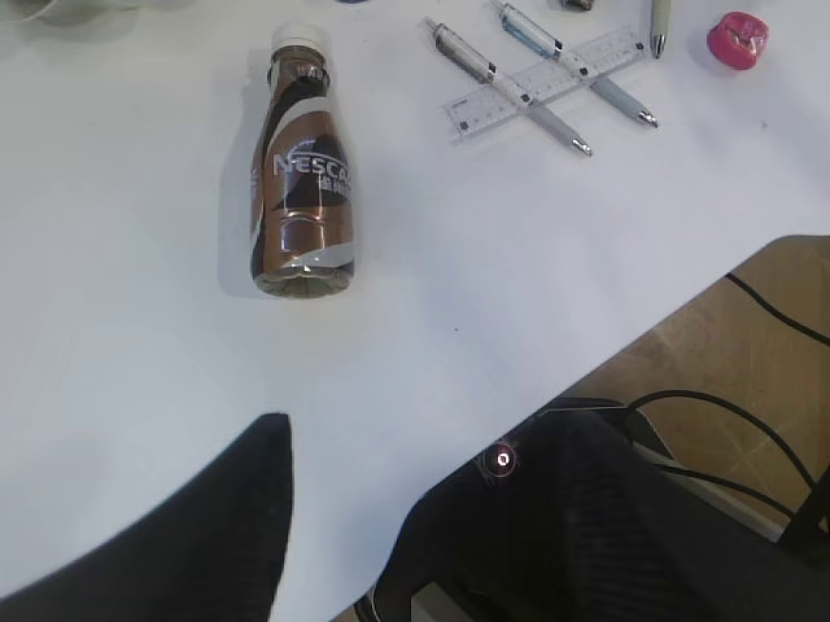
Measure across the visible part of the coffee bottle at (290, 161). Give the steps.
Physical size ≈ 5.2 cm
Opposite edges: (253, 161), (346, 161)
Size in the image = 346 - 253 = 93 px
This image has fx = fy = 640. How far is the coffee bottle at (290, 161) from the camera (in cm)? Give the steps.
Depth = focal length × physical size / size in the image = 640 × 5.2 / 93 = 35.8 cm
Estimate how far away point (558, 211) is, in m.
0.433
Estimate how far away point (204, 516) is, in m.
0.082
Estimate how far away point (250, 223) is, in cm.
36.2
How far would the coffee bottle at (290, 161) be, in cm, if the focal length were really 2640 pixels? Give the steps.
Depth = focal length × physical size / size in the image = 2640 × 5.2 / 93 = 147.6 cm
